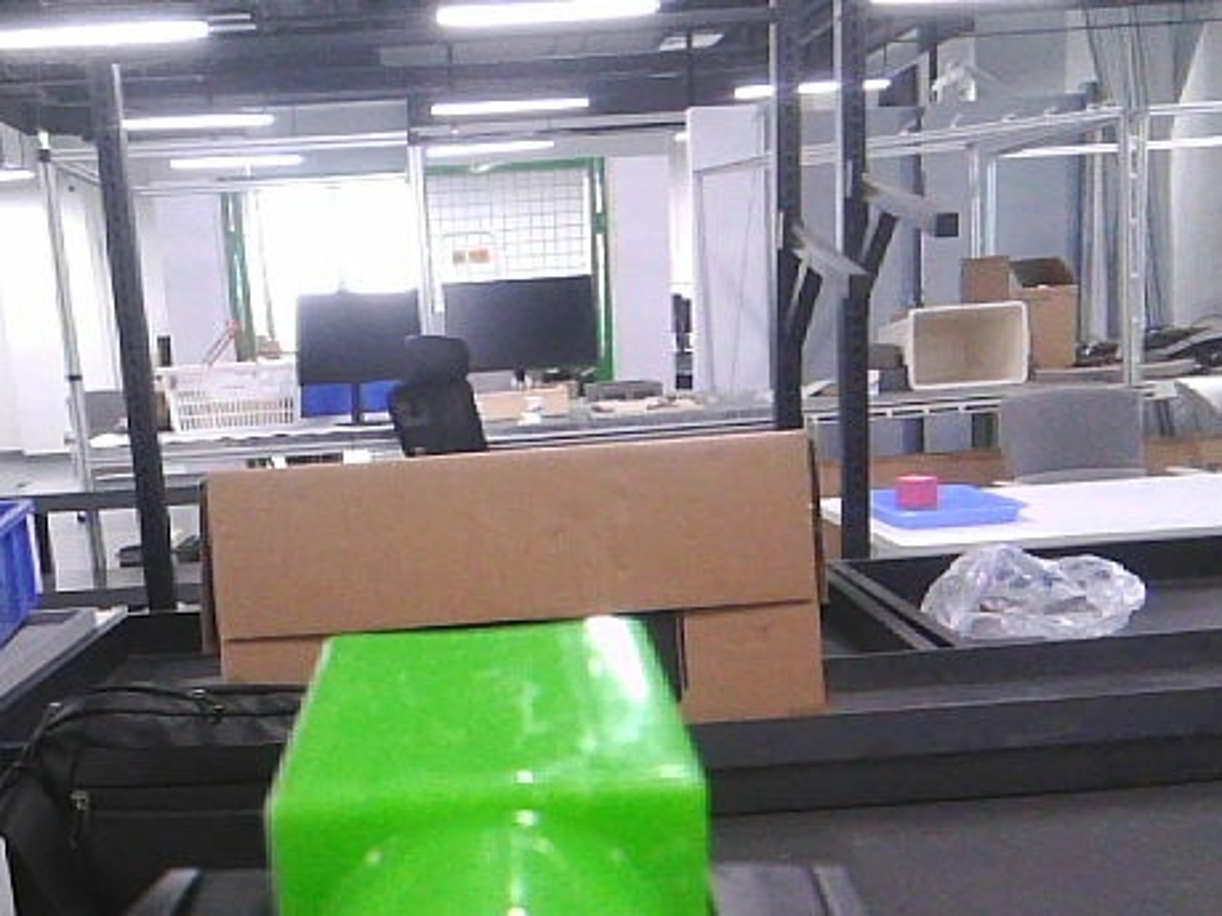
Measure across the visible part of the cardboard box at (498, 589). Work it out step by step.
Real size ≈ 44.6 cm
Edges: (211, 605), (815, 572)
Size in pixels = sqrt((815 - 211)^2 + (605 - 572)^2) = 605 px
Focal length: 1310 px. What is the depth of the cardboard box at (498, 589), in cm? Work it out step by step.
Depth = focal length * real size / size in pixels = 1310 * 44.6 / 605 = 96.6 cm
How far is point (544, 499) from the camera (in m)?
0.954
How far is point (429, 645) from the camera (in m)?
0.111
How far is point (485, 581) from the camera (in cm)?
96.0
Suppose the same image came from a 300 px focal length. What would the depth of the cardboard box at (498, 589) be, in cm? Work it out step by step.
Depth = focal length * real size / size in pixels = 300 * 44.6 / 605 = 22.1 cm
